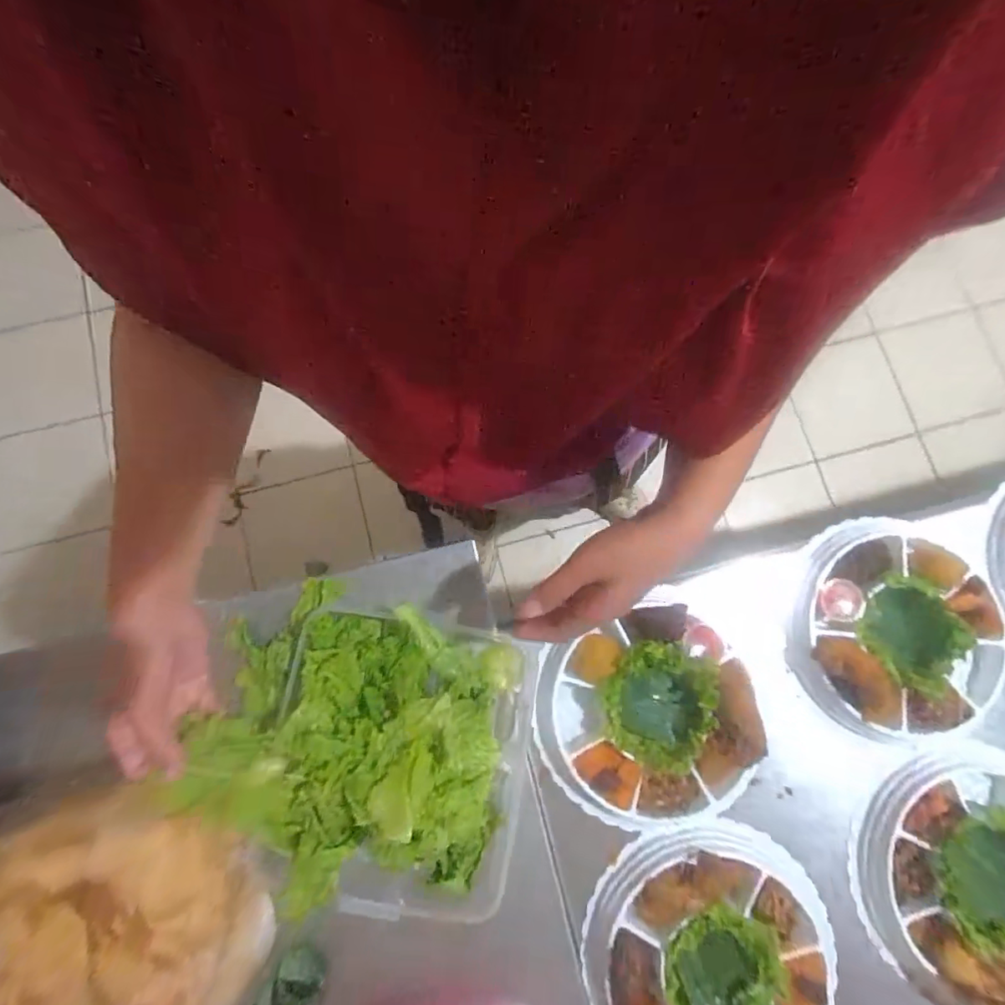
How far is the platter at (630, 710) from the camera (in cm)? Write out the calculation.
Edge pixels: (534, 726), (764, 726)
True span ≈ 21.8 cm
Apparent span = 764 - 534 = 230 px
Focal length ≈ 530 px
Depth = focal length * true span / apparent span = 530 * 21.8 / 230 = 50.2 cm
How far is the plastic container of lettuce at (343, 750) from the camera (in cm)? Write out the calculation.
Edge pixels: (165, 788), (502, 788)
True span ≈ 28.2 cm
Apparent span = 502 - 165 = 337 px
Depth = focal length * true span / apparent span = 530 * 28.2 / 337 = 44.4 cm
